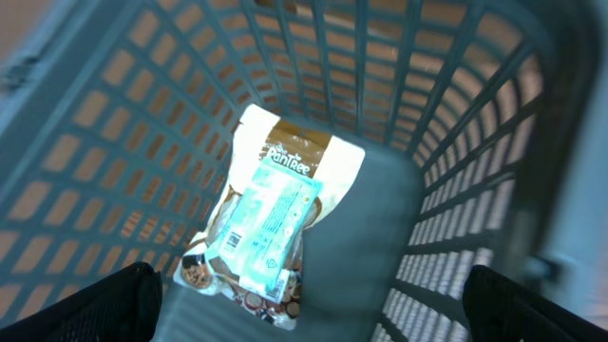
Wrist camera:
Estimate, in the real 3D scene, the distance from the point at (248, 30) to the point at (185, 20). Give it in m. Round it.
0.05 m.

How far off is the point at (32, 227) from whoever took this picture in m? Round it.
0.21 m.

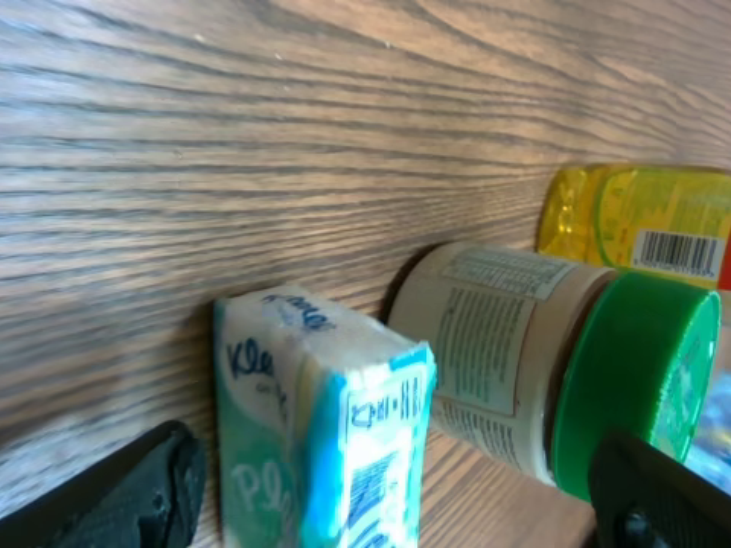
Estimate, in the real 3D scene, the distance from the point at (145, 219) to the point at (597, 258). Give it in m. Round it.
0.19 m.

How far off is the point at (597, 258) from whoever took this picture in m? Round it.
0.21 m.

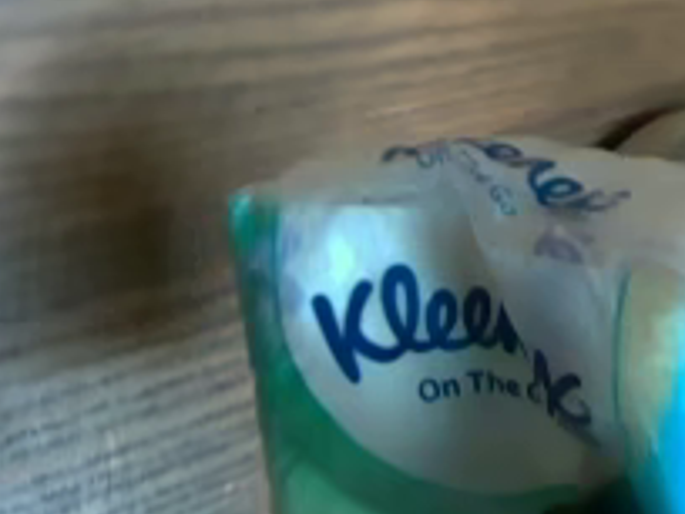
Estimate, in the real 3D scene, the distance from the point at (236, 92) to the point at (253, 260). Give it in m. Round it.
0.05 m.

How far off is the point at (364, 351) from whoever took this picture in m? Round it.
0.10 m.

